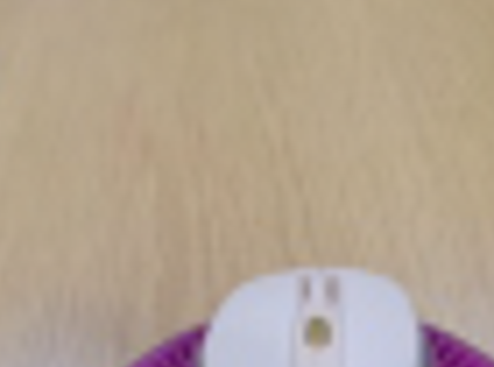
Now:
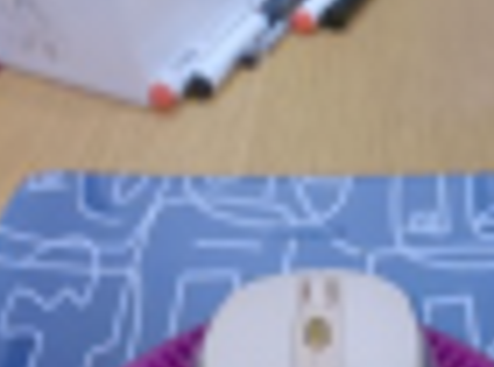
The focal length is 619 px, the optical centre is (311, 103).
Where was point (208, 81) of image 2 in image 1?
out of view
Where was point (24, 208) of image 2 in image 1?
out of view
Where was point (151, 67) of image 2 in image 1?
out of view
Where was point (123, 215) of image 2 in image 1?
out of view
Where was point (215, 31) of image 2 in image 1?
out of view
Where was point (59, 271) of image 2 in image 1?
out of view
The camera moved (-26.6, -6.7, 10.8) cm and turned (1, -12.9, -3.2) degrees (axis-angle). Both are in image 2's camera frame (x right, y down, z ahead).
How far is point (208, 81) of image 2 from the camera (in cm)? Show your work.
In image 1: out of view, so can't triangulate
Depth ≈ 33.1 cm
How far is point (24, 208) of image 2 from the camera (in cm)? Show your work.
In image 1: out of view, so can't triangulate
Depth ≈ 27.7 cm
